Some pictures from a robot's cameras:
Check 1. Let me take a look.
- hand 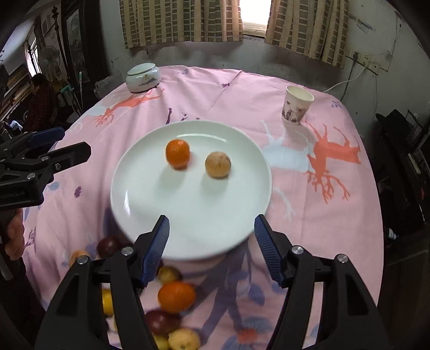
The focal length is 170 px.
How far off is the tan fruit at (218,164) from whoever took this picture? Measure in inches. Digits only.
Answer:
9.8
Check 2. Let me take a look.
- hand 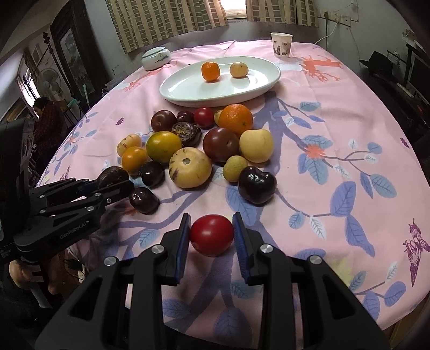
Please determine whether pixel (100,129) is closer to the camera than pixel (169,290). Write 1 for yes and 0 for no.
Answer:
0
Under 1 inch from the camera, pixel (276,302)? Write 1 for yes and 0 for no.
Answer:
0
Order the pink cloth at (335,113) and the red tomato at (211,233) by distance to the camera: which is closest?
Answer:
red tomato
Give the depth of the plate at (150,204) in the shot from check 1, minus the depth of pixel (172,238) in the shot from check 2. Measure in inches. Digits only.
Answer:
6.2
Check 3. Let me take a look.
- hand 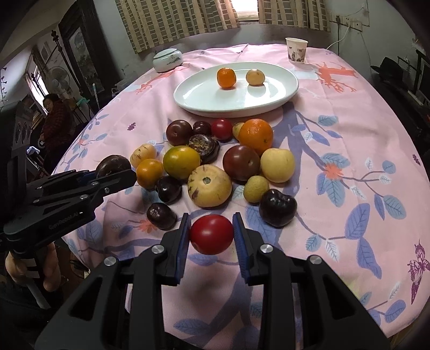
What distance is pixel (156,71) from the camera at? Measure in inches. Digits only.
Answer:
23.7
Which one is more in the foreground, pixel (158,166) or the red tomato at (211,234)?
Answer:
red tomato at (211,234)
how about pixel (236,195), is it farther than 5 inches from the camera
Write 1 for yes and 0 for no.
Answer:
1
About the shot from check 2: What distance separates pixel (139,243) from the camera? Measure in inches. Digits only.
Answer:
5.3
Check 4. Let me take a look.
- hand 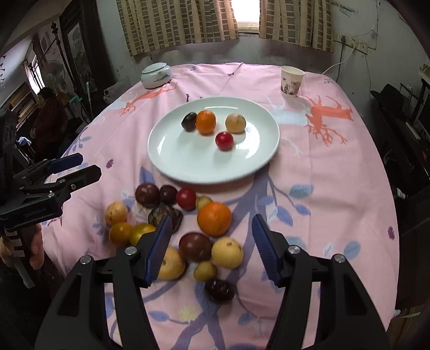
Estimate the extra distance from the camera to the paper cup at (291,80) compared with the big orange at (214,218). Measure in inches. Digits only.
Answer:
6.6
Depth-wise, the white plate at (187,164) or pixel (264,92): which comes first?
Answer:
white plate at (187,164)
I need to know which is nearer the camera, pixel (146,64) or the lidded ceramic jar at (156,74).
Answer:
lidded ceramic jar at (156,74)
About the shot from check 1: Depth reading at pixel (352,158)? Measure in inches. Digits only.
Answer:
11.0
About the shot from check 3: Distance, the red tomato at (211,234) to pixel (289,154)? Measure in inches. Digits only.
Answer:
4.5
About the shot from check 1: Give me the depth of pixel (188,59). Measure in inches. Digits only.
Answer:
38.6
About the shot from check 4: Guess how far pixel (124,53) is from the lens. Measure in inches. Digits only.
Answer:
42.8
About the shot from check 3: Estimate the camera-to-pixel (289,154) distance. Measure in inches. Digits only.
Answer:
6.2
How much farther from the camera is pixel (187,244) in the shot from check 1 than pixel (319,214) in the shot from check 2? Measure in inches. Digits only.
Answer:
3.0
